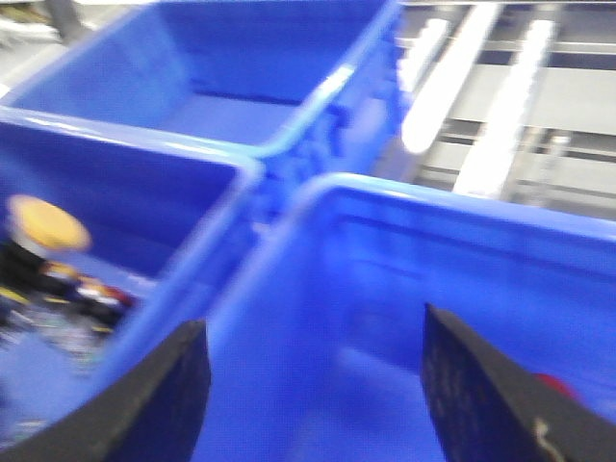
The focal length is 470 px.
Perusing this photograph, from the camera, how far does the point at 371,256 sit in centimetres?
37.9

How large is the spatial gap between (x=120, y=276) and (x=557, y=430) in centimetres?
53.8

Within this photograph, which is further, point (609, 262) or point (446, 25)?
point (446, 25)

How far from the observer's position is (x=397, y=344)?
0.417 m

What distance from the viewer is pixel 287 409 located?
35.8 centimetres

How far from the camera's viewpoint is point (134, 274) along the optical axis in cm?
54.3

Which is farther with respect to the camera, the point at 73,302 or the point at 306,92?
the point at 306,92

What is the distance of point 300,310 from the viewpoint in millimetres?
350

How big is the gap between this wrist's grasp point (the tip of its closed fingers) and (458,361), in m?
0.036

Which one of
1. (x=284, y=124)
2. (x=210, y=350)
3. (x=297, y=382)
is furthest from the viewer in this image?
(x=284, y=124)

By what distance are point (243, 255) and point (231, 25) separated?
0.470 metres

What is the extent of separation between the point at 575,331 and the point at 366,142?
29.6 centimetres

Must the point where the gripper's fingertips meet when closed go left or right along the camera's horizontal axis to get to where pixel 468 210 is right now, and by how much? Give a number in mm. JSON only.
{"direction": "right", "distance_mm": 99}

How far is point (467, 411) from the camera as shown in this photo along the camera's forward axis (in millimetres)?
89

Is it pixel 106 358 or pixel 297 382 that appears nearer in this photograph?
pixel 106 358

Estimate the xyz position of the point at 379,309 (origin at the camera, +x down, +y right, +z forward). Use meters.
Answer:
(0.081, 0.068, 0.430)

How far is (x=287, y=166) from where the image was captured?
410mm

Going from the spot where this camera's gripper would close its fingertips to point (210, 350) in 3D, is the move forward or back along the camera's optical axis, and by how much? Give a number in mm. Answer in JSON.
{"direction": "forward", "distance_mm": 154}

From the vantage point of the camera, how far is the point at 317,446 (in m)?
0.376

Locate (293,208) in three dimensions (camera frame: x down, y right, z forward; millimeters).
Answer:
(-8, -8, 333)

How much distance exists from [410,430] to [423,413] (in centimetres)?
1.7

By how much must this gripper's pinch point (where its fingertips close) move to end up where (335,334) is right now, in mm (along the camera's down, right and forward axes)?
(68, 23, 296)

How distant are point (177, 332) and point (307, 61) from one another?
2.092 feet

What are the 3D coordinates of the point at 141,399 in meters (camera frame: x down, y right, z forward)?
(0.029, -0.027, 0.078)

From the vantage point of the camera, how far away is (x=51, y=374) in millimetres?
476

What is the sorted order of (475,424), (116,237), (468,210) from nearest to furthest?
(475,424), (468,210), (116,237)

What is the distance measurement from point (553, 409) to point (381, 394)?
0.341 m
